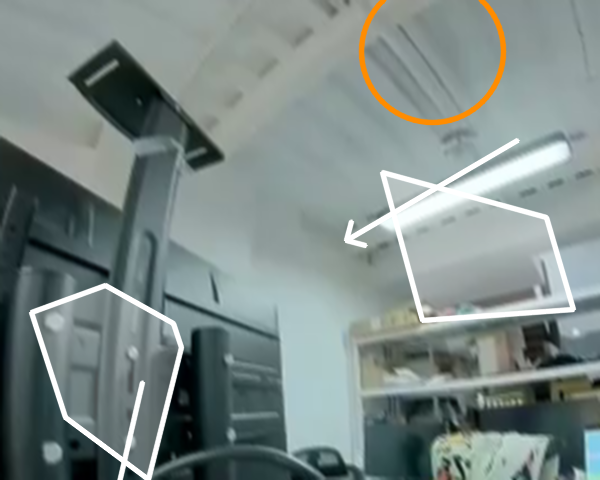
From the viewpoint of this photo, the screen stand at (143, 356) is 0.34 metres away.
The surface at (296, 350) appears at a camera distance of 2.27 metres.
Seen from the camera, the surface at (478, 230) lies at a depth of 2.93 metres.
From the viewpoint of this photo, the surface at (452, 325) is 2.20 metres away.
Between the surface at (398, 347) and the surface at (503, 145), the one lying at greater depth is the surface at (398, 347).
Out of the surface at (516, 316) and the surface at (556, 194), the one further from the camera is the surface at (556, 194).
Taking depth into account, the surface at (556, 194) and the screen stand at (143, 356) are 3.25 metres apart.
